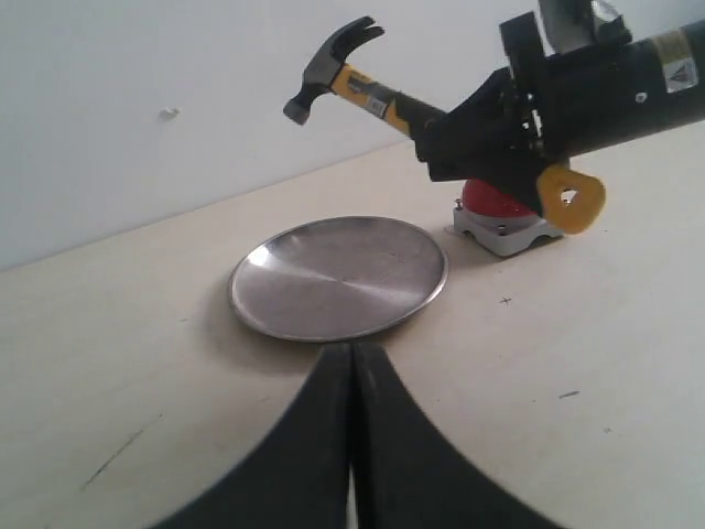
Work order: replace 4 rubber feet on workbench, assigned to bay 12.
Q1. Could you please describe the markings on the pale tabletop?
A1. The tabletop has a few small dark scuffs and line marks on it.

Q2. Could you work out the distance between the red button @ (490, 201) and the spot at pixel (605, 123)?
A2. 24.2 cm.

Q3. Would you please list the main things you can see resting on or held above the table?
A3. There is a round silver plate, a red button on a pale base, and a hammer held by a black robotic gripper.

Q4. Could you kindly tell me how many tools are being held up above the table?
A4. One tool is being held up above the table.

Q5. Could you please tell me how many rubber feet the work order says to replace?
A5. 4 rubber feet

